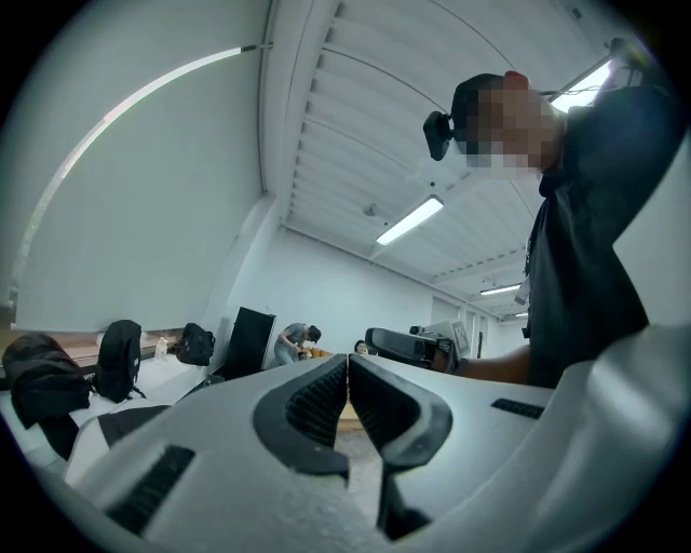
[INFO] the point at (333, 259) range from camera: 337.7 centimetres
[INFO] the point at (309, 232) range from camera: 320.4 centimetres
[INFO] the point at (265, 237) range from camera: 239.9 centimetres
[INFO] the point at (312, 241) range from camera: 331.7 centimetres
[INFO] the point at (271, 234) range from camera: 276.4 centimetres
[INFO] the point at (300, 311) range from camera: 289.7 centimetres
